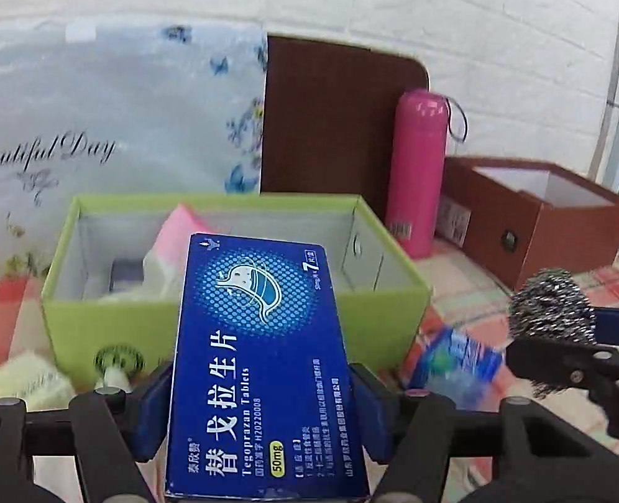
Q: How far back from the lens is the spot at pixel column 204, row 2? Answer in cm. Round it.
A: 41 centimeters
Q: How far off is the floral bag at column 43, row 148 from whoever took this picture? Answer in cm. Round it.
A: 39 centimeters
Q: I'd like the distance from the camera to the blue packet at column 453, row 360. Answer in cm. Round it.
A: 32 centimeters
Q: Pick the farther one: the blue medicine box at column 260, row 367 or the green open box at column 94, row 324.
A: the green open box
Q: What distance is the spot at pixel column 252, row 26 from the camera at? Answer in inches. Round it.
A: 17 inches
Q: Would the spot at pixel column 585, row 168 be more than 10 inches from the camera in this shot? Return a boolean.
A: true
